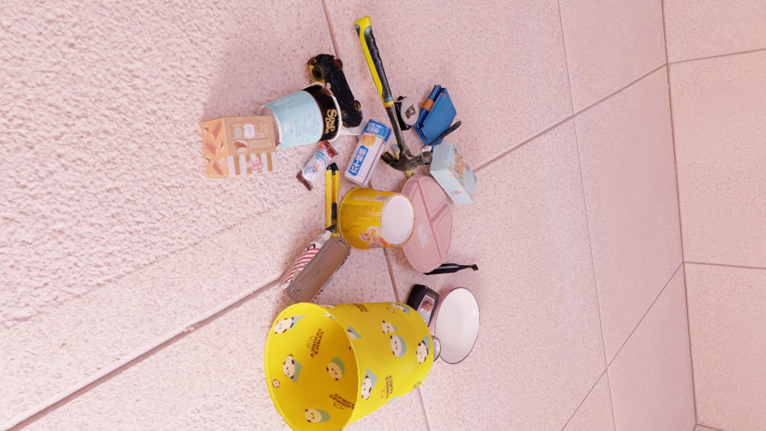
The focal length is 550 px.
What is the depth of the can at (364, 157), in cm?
111.8
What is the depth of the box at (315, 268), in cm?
103.7
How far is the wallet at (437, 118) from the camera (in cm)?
130.1
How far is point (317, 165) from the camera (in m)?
1.04
